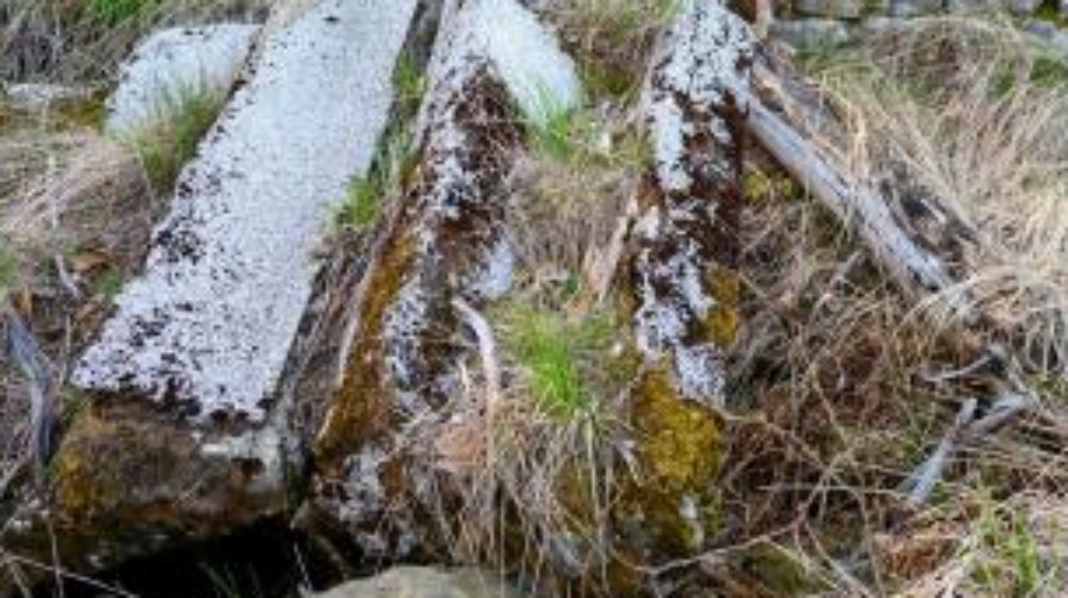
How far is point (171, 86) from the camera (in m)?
4.34
